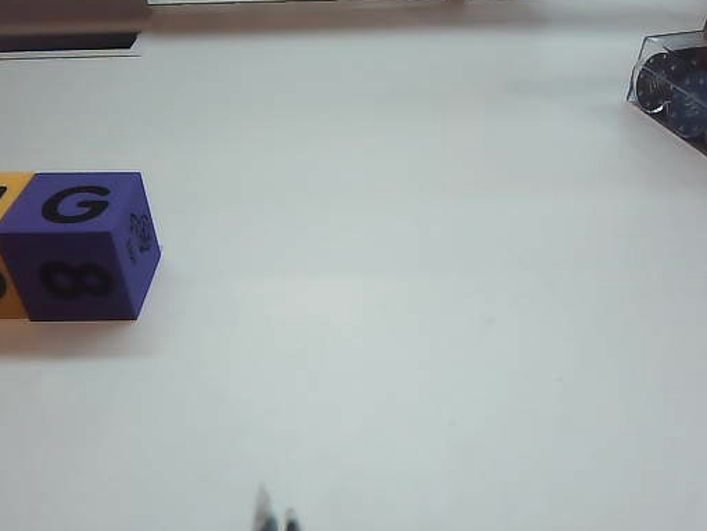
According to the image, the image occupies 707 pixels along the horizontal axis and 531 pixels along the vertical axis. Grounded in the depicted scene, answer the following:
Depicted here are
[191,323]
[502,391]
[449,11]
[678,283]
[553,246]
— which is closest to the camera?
[502,391]

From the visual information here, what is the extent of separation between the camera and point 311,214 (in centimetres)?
36.6

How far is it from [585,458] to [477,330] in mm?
74

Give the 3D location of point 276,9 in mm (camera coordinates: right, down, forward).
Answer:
(-82, -271, 679)

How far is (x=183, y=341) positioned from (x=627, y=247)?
0.23 metres

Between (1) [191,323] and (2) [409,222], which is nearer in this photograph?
(1) [191,323]

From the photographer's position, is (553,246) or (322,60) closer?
(553,246)

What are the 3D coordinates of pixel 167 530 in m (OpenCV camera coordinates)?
(-0.063, 0.090, 0.210)

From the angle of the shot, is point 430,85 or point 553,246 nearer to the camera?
point 553,246

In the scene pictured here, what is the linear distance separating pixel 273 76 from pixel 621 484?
418mm

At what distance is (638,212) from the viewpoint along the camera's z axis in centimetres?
36.6

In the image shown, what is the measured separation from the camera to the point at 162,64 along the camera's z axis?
557 millimetres

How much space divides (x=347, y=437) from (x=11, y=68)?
0.49 m

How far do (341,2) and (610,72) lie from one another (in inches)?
12.01

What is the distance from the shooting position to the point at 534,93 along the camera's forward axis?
500 mm

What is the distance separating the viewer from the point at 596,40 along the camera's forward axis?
0.59m

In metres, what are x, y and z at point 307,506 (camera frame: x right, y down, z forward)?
(-0.016, 0.084, 0.217)

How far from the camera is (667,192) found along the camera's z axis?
38.2cm

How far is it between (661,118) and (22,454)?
0.44 meters

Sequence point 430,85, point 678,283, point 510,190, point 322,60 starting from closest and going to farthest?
point 678,283 < point 510,190 < point 430,85 < point 322,60

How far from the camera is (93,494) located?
0.22 metres

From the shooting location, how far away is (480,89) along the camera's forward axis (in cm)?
50.6

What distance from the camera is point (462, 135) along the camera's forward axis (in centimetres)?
44.4
